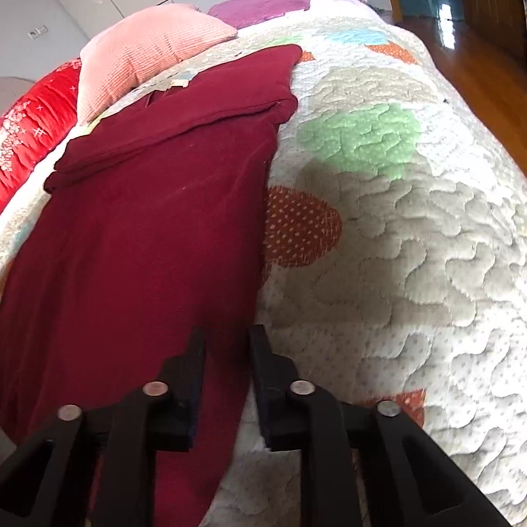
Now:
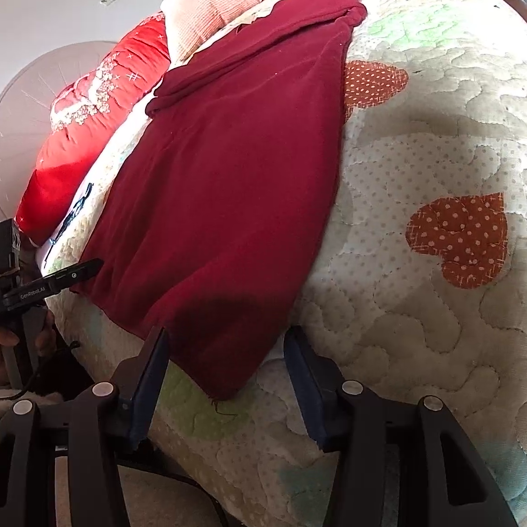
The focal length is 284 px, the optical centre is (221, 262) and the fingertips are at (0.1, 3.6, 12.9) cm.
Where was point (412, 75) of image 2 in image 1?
[347, 224]
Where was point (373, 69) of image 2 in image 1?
[300, 203]
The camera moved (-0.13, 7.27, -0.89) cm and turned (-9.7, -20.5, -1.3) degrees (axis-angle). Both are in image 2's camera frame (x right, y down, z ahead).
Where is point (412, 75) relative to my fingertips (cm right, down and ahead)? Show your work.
Same point in image 1: (347, 224)
Lens distortion: too large to triangulate
Depth ≈ 11.3 cm
Right of the camera ≈ 11.5 cm
Down from the camera ≈ -11.3 cm
From the fingertips = (right, down, depth) - fingertips = (11.5, -11.3, 11.3) - (0.1, 3.6, 12.9) = (11.4, -14.9, -1.6) cm
Between the fingers? no
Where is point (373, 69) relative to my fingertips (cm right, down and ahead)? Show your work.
Same point in image 1: (300, 203)
Lens distortion: too large to triangulate
Depth ≈ 13.9 cm
Right of the camera ≈ 10.4 cm
Down from the camera ≈ -13.2 cm
From the fingertips = (right, down, depth) - fingertips = (10.4, -13.2, 13.9) - (0.1, 3.6, 12.9) = (10.3, -16.8, 1.0) cm
Between the fingers? no
